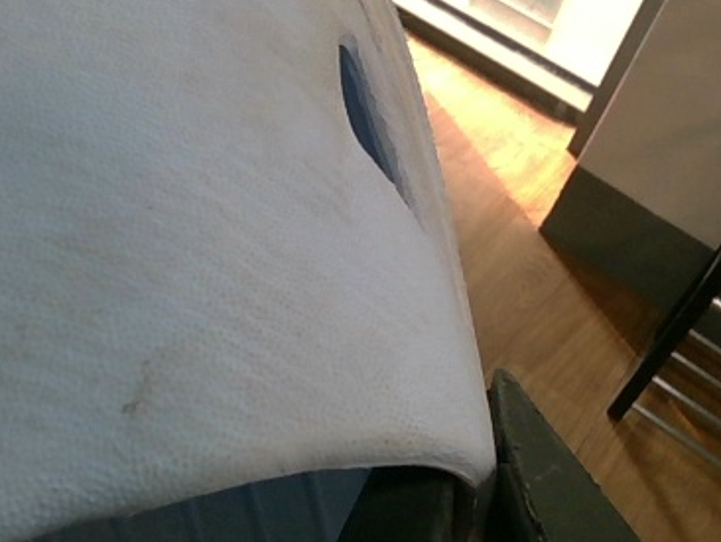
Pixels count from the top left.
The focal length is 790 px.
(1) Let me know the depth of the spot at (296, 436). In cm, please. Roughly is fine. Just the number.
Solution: 7
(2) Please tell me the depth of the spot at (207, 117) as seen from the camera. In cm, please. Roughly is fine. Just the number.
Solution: 7
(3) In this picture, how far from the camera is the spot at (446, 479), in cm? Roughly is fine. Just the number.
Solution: 8
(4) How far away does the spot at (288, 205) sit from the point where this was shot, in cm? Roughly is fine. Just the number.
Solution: 7
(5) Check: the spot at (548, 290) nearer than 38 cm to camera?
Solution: nope
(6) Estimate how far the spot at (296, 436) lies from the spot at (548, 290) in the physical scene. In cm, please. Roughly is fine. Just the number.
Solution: 78
